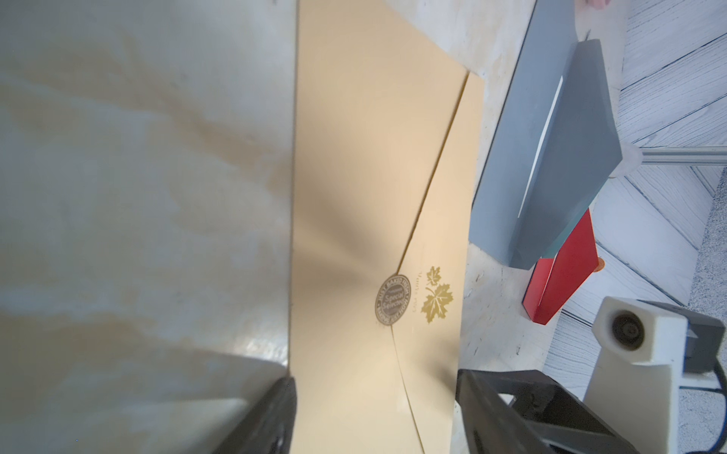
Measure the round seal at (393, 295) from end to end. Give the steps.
Physical size: about 2.3 cm
Edges: (383, 323), (401, 275)
Apparent size = sqrt((401 - 383)^2 + (323 - 275)^2) = 51 px
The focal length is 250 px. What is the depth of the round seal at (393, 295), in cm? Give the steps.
Distance from the camera = focal length * physical size / apparent size = 250 * 2.3 / 51 = 11.3 cm
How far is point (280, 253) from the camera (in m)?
0.078
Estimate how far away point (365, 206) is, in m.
0.099
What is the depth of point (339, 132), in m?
0.084
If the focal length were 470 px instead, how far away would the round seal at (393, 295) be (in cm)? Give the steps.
Distance from the camera = focal length * physical size / apparent size = 470 * 2.3 / 51 = 21.2 cm
